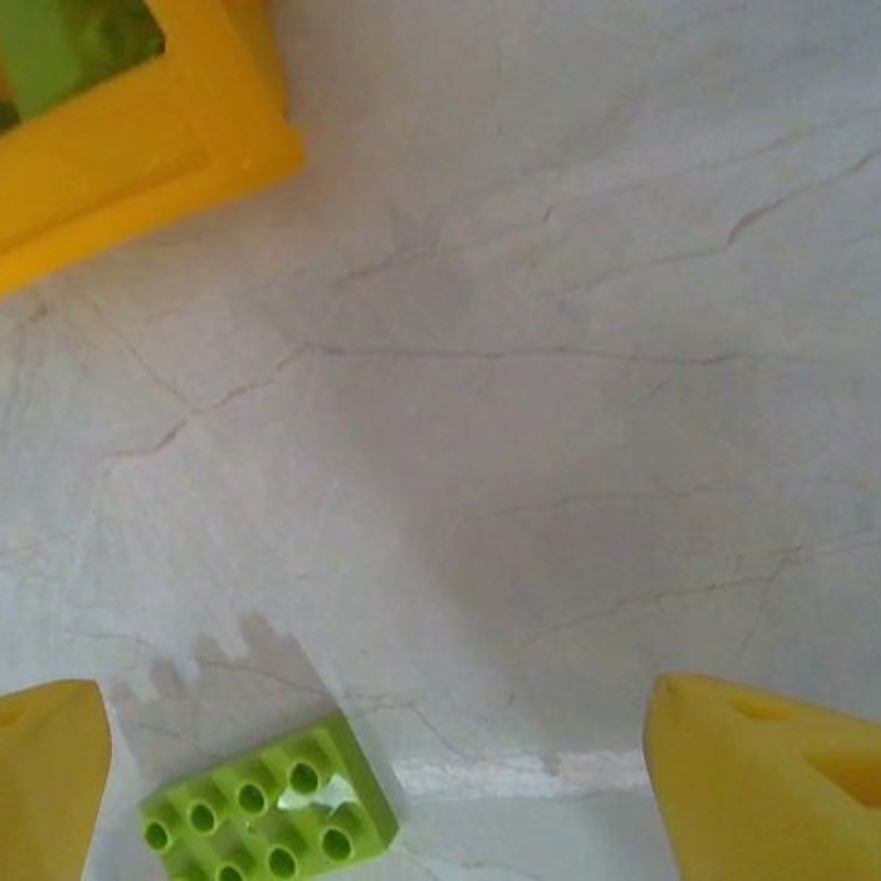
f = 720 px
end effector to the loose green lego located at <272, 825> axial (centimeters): 4.6
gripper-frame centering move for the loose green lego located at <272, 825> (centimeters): left: 2.3, down: 8.6
